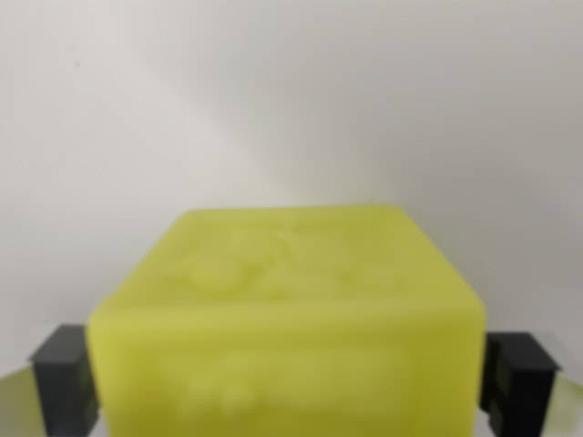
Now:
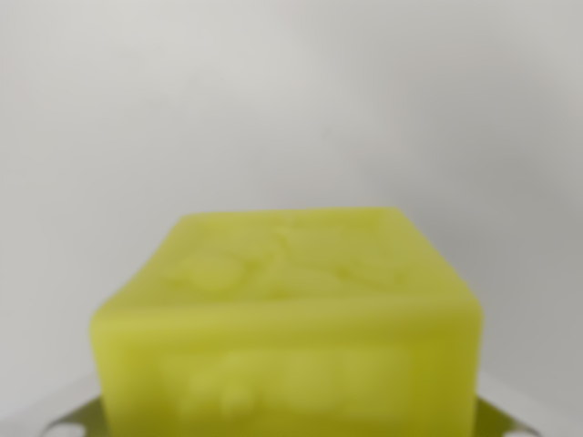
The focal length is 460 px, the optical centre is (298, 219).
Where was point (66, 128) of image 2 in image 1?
out of view
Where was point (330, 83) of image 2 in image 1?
[380, 74]
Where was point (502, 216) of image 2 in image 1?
out of view
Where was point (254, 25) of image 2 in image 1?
out of view
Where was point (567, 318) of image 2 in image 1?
out of view
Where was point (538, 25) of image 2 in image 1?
out of view
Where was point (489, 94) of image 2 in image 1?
out of view
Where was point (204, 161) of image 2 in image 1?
[47, 279]
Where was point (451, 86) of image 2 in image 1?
out of view
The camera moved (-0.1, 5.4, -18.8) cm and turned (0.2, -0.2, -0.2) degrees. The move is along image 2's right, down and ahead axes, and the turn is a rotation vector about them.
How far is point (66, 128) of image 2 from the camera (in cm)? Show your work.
Same point in image 1: out of view, so can't triangulate
Depth ≈ 30.1 cm
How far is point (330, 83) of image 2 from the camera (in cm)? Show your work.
Same point in image 1: (380, 74)
Lens distortion: small
With the camera's turn undone = (380, 74) rotated by (-0.2, 0.2, 0.2) degrees = (382, 76)
Disparity in x = 382 - 330 = 52 px
Pixels from centre = 382 - 298 = 84 px
Depth = (focal length × move right - pixels from centre × move ahead) / disparity = (460 × (-0.1) - 84 × (-18.8)) / 52 = (-46 - (-1579.2)) / 52 = 1533.2 / 52 = 29.5 cm
